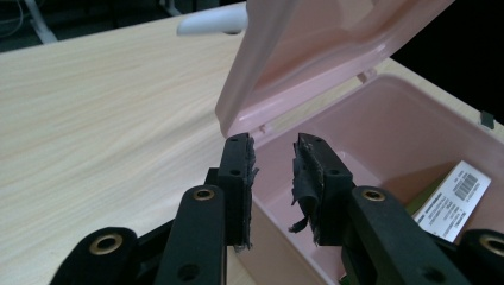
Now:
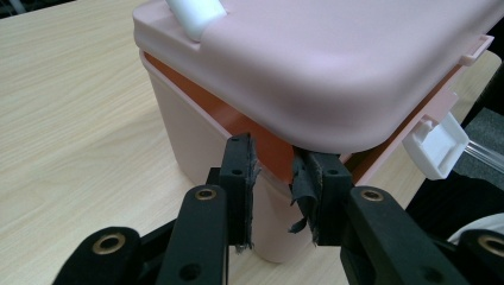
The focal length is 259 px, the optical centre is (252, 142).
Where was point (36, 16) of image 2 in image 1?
[74, 45]
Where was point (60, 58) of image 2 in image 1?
[100, 100]
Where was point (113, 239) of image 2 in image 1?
on the gripper
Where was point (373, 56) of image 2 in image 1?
out of view
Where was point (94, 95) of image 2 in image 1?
[138, 149]
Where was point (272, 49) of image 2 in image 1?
hidden
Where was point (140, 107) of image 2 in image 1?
[186, 168]
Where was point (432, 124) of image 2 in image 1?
out of view
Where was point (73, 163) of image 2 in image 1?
hidden
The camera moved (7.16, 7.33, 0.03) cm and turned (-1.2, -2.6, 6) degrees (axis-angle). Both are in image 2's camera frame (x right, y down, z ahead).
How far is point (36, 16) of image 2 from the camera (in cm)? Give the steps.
In image 1: (74, 45)
Lens distortion: small
Corrected for the turn = (74, 45) rotated by (1.2, 2.6, -6) degrees = (80, 60)
Disparity in x = 80 - 36 = 44 px
Pixels from centre = 80 - 252 = -172 px
Depth = (focal length * move right - pixels from centre * move ahead) / disparity = (259 * 7.16 - (-172) * 0.03) / 44 = (1854.44 - (-5.16)) / 44 = 1859.6 / 44 = 42.3 cm
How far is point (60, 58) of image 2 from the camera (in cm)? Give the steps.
In image 1: (100, 100)
Lens distortion: small
Corrected for the turn = (100, 100) rotated by (1.2, 2.6, -6) degrees = (111, 111)
Disparity in y = 111 - 58 = 53 px
Pixels from centre = 111 - 142 = -31 px
Depth = (focal length * move down - pixels from centre * move ahead) / disparity = (259 * 7.33 - (-31) * 0.03) / 53 = (1898.47 - (-0.93)) / 53 = 1899.4 / 53 = 35.8 cm
